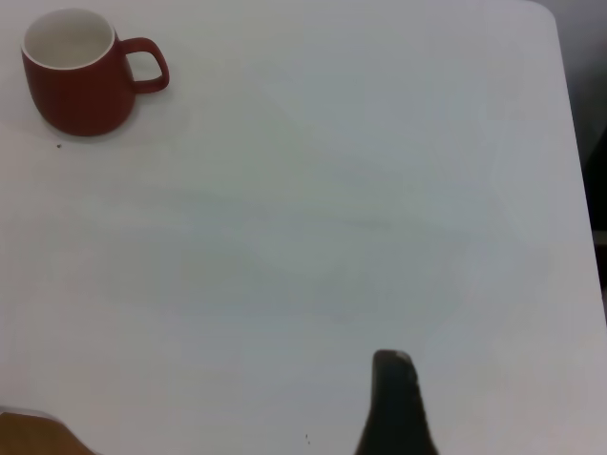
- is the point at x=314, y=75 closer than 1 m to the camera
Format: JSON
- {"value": true}
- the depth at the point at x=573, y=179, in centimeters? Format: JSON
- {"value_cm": 59}
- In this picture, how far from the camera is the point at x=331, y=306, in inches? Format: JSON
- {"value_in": 20}
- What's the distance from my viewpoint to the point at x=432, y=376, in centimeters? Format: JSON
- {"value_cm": 47}
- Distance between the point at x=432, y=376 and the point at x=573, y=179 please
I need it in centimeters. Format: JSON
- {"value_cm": 26}
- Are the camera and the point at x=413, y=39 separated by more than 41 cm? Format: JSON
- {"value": true}
